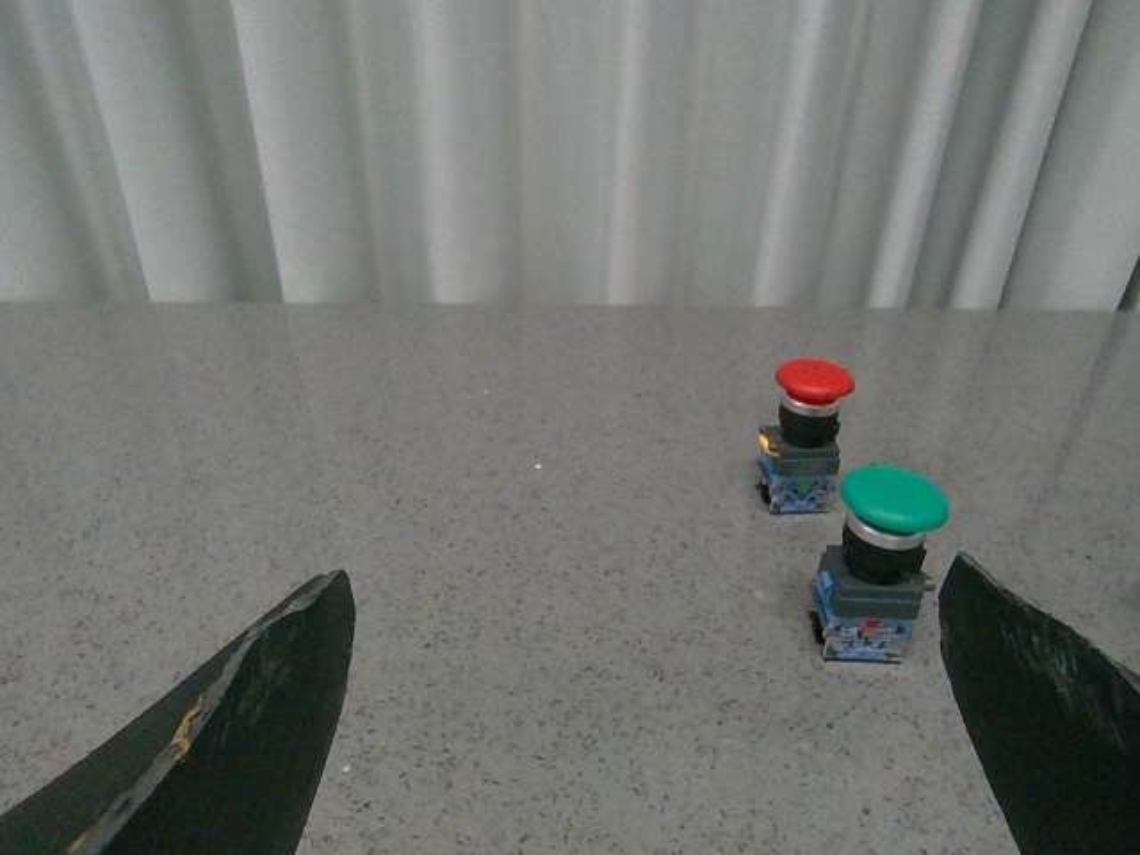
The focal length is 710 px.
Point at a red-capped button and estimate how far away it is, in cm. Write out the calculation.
Position in the image: (813, 382)
Opposite edges: (777, 382), (854, 382)
Apparent size = 854 - 777 = 77 px
Actual size ≈ 3.7 cm
Depth = focal length * actual size / apparent size = 710 * 3.7 / 77 = 34.1 cm
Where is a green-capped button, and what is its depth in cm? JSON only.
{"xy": [896, 499], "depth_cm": 26.2}
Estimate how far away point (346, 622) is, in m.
0.096
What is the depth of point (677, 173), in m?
0.617
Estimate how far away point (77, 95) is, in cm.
58.8
